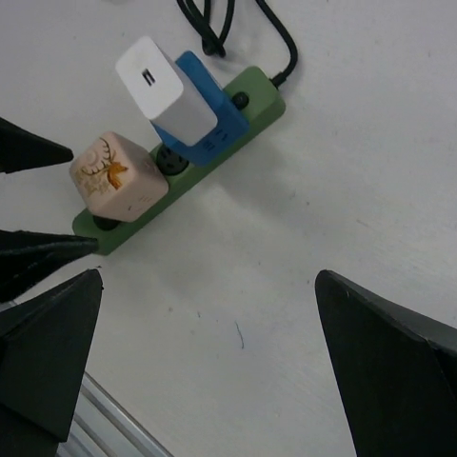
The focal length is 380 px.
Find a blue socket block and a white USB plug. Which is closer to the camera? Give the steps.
Blue socket block: at (232, 126), depth ≈ 30.5 cm
White USB plug: at (162, 90), depth ≈ 23.0 cm
Comparison: 23.0 < 30.5
Closer: white USB plug
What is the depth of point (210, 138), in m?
0.304
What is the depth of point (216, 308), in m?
0.351
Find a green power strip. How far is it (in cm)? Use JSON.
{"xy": [266, 107], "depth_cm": 32.3}
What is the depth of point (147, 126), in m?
0.407
